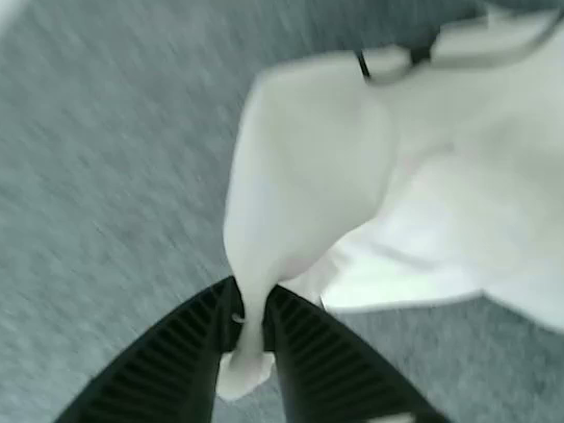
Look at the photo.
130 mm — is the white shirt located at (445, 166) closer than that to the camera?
nope

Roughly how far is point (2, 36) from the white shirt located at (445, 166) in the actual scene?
322 mm

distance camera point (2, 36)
340 mm

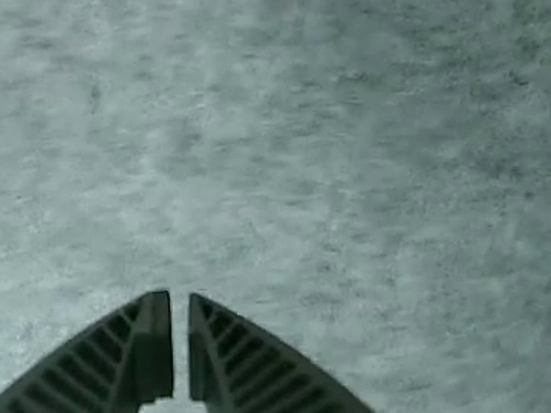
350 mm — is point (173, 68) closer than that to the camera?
yep

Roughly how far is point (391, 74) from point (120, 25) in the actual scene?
90 mm

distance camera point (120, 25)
222 mm

